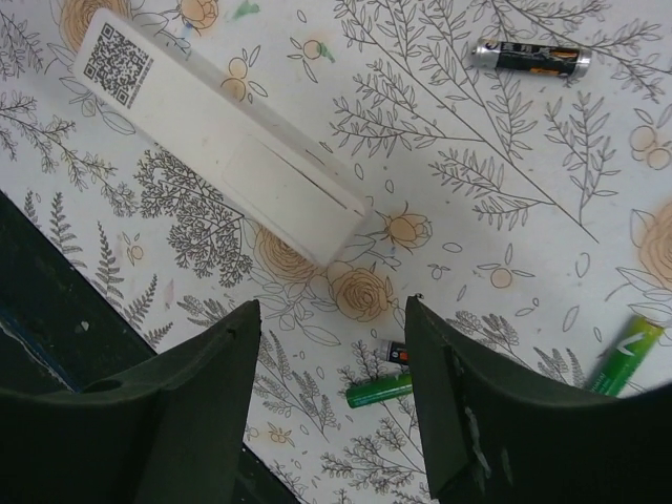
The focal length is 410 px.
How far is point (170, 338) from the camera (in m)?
0.232
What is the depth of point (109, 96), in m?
0.185
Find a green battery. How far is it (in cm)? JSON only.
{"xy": [641, 335], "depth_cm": 16.9}
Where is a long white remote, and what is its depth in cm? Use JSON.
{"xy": [255, 158], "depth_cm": 17.5}
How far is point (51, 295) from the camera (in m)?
0.250
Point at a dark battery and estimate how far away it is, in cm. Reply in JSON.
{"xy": [544, 60], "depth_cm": 15.5}
